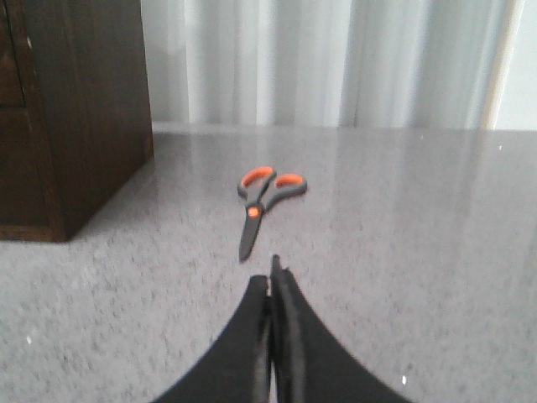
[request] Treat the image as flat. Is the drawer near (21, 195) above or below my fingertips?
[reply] above
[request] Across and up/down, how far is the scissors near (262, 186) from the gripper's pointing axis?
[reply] left by 1.0 cm, down by 8.6 cm
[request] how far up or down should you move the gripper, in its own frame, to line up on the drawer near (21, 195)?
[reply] down by 5.0 cm
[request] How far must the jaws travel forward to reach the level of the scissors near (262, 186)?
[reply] 33.7 cm
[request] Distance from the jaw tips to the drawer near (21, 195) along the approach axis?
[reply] 21.6 cm
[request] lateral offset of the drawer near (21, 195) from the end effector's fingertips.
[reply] left by 20.3 cm
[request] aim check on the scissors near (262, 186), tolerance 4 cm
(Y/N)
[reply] N
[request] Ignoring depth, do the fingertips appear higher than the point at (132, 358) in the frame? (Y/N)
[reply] Y
